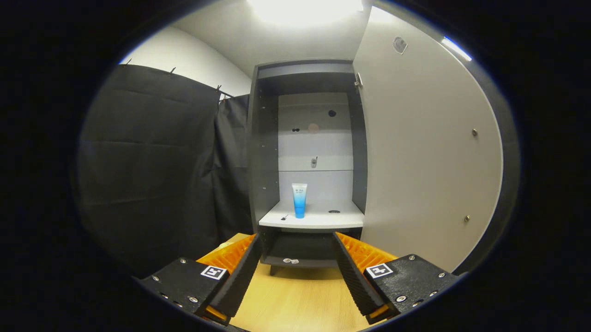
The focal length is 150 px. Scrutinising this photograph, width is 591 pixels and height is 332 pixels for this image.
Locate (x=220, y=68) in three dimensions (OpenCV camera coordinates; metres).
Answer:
(-1.074, -1.615, 1.360)

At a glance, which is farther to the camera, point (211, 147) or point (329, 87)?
point (211, 147)

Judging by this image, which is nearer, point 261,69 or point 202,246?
point 261,69

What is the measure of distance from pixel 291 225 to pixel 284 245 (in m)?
0.235

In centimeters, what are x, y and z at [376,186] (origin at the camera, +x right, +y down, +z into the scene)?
(18.2, 4.0, 32.3)

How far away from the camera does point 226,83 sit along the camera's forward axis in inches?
60.74

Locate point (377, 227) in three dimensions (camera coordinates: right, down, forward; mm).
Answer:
(181, 146, 294)

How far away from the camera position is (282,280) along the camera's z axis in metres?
0.437

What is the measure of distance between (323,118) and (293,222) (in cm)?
53.1

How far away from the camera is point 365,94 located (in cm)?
33.2

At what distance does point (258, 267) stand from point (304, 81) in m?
0.919

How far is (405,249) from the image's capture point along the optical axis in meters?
0.168

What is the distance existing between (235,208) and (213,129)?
0.753 metres

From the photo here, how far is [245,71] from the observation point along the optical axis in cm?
198.2

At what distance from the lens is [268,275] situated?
46.3cm

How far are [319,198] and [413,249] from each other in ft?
1.730

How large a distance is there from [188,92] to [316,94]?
1.018m

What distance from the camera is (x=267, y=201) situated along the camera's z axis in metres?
0.517

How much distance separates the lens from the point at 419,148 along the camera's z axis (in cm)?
16.7

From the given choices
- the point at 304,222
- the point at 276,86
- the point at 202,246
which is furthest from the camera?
the point at 202,246

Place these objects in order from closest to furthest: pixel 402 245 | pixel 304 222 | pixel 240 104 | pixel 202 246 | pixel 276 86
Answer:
pixel 402 245 → pixel 304 222 → pixel 276 86 → pixel 202 246 → pixel 240 104

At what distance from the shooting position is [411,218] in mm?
177

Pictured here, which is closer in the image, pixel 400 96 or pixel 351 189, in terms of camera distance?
pixel 400 96
